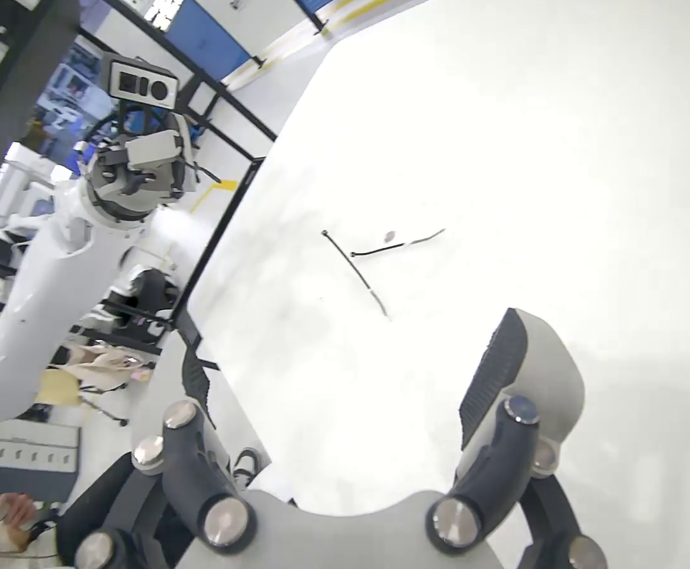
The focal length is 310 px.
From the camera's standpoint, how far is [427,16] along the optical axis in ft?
1.41

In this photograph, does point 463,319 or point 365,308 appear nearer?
point 463,319

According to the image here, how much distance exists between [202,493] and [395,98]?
0.45 m

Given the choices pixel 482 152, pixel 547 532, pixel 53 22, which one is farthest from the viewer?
pixel 53 22

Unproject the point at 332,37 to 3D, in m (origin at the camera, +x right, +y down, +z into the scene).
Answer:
(-0.100, -1.838, 2.312)

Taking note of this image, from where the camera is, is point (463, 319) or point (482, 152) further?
point (482, 152)

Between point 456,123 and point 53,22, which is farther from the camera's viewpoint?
point 53,22

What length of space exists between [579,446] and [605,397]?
2.8 cm

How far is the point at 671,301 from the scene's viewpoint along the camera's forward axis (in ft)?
0.46

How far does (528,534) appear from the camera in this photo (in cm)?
13.9

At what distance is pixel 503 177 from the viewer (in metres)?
0.24

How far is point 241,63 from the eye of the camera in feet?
10.06

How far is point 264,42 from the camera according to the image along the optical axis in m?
2.84

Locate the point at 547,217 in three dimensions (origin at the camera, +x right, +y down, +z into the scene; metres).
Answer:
(0.135, -0.044, 0.201)

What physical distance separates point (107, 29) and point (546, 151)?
12.787ft

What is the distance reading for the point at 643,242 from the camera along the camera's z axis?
0.520 feet

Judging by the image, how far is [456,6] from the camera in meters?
0.39

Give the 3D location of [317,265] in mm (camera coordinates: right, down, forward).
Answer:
(-33, -17, 353)

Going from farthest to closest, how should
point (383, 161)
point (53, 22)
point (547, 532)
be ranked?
point (53, 22), point (383, 161), point (547, 532)

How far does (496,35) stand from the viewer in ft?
1.03

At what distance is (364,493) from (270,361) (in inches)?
6.89

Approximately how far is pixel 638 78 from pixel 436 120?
0.17 meters

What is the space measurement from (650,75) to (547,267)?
0.16m
